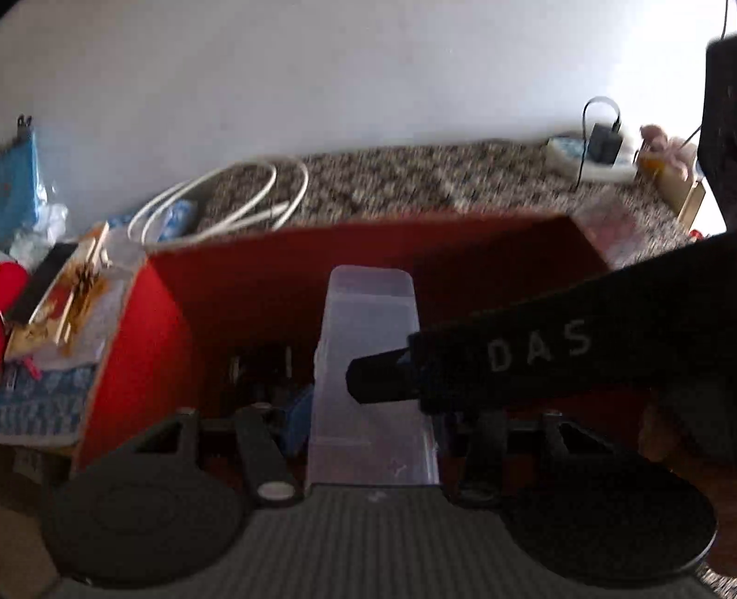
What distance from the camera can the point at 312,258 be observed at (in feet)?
0.691

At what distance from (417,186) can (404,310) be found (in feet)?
1.093

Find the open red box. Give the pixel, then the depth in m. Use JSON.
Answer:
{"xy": [136, 350], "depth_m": 0.168}

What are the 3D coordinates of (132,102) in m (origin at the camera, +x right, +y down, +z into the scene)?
(-0.392, -0.326, 0.401)

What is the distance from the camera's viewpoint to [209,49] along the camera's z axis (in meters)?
0.378

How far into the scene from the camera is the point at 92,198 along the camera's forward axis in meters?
0.497

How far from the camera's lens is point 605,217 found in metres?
0.282

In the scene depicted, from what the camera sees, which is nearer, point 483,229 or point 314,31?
point 483,229

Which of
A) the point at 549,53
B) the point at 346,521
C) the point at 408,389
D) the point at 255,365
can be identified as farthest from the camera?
the point at 549,53

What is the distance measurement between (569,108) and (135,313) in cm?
70.6

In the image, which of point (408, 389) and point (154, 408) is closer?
point (408, 389)

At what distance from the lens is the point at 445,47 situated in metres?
0.421

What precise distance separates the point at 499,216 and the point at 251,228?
0.290 metres

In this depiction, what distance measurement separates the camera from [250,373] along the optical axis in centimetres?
24.7

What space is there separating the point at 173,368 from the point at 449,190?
0.380 meters

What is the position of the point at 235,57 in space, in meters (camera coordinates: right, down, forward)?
(-0.202, -0.364, 0.398)

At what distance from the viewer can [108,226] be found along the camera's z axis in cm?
46.8

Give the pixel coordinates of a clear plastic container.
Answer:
(364, 328)

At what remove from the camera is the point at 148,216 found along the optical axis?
1.524 feet
